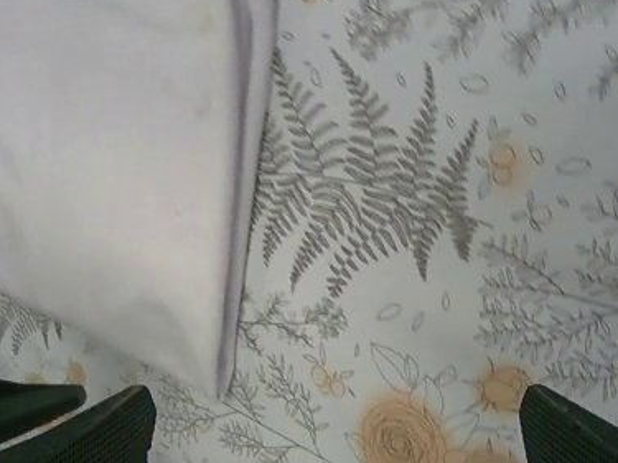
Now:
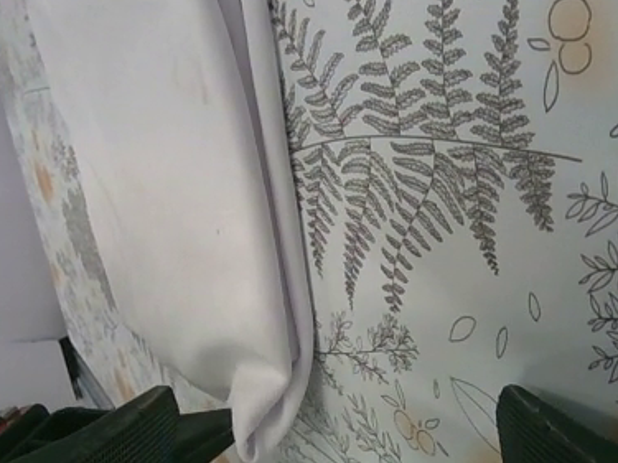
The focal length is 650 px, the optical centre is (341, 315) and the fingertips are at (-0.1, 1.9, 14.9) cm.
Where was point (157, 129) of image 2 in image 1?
[124, 122]
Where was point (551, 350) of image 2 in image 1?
[452, 327]
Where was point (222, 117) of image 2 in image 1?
[218, 134]
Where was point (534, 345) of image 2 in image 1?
[442, 324]
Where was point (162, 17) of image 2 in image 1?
[173, 43]
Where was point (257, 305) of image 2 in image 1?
[212, 281]
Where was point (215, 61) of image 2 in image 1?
[229, 95]
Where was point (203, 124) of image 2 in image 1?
[190, 132]
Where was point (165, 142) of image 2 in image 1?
[133, 135]
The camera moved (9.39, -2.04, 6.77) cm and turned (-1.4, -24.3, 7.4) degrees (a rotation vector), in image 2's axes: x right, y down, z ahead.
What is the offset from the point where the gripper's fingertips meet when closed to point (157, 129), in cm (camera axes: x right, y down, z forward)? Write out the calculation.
Same point in image 1: (124, 122)
Lens distortion: small
Without the rotation = (124, 122) rotated by (1.4, 24.3, -7.4) degrees = (383, 126)
Parallax in x = 383 − 157 = 226 px
Pixels from centre = 383 − 341 = 42 px
Depth = (focal length × move right − pixels from centre × move ahead) ÷ parallax = (650 × 9.39 − 42 × 6.77) ÷ 226 = (6103.5 − 284.34) ÷ 226 = 5819.16 ÷ 226 = 25.7 cm
Right of the camera = (x − centre x) × depth ÷ focal length = (157 − 341) × 25.7 ÷ 650 = -7.3 cm
Down from the camera = (y − centre y) × depth ÷ focal length = (129 − 315) × 25.7 ÷ 650 = -7.4 cm
From the fingertips = (right, down, depth) − fingertips = (-7.3, -7.4, 25.7) − (-0.1, 1.9, 14.9) = (-7.2, -9.3, 10.8) cm
Would closing now pinch that exact spot? no
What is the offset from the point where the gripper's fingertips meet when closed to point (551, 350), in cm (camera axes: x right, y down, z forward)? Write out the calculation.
Same point in image 1: (452, 327)
Lens distortion: small
Without the rotation = (452, 327) rotated by (1.4, 24.3, -7.4) degrees = (778, 274)
Parallax in x = 778 − 551 = 227 px
Pixels from centre = 778 − 341 = 437 px
Depth = (focal length × move right − pixels from centre × move ahead) ÷ parallax = (650 × 9.39 − 437 × 6.77) ÷ 227 = (6103.5 − 2958.49) ÷ 227 = 3145.01 ÷ 227 = 13.9 cm
Right of the camera = (x − centre x) × depth ÷ focal length = (551 − 341) × 13.9 ÷ 650 = 4.5 cm
Down from the camera = (y − centre y) × depth ÷ focal length = (350 − 315) × 13.9 ÷ 650 = 0.7 cm
From the fingertips = (right, down, depth) − fingertips = (4.5, 0.7, 13.9) − (-0.1, 1.9, 14.9) = (4.6, -1.2, -1.0) cm
Would closing now pinch that exact spot? maybe
